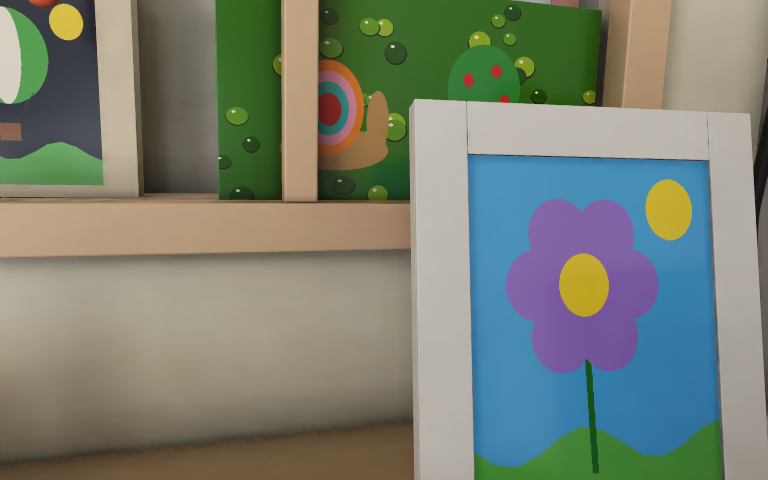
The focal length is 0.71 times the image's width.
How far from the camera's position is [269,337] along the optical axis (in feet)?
1.51

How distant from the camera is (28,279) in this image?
406 mm

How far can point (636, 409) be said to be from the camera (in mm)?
335

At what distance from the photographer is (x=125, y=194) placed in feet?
1.41

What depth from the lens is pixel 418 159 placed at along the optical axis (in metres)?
0.32

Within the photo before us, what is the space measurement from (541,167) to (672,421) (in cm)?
17.6

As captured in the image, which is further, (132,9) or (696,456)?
(132,9)

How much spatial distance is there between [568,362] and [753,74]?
1.390 ft

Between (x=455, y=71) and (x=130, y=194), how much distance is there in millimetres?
286

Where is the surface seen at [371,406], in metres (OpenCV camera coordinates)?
(-0.011, 0.150, 0.496)

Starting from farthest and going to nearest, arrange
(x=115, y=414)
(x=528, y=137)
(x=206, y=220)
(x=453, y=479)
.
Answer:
(x=115, y=414) > (x=206, y=220) > (x=528, y=137) > (x=453, y=479)

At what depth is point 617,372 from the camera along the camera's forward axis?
334 millimetres

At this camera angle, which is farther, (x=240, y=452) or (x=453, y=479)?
(x=240, y=452)

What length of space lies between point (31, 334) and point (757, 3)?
0.72 m

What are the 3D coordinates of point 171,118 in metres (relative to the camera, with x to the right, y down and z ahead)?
(-0.191, -0.109, 0.495)

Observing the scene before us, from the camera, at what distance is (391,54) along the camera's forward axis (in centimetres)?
45.7

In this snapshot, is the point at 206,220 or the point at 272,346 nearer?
the point at 206,220

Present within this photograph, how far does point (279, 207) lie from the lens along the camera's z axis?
0.42 metres

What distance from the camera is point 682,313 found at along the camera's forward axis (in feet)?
1.13

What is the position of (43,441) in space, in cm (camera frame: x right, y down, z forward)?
(-26.4, 15.6, 42.5)

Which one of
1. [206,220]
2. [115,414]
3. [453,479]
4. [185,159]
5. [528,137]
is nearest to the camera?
[453,479]

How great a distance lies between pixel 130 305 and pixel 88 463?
125 millimetres

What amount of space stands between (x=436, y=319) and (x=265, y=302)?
192mm
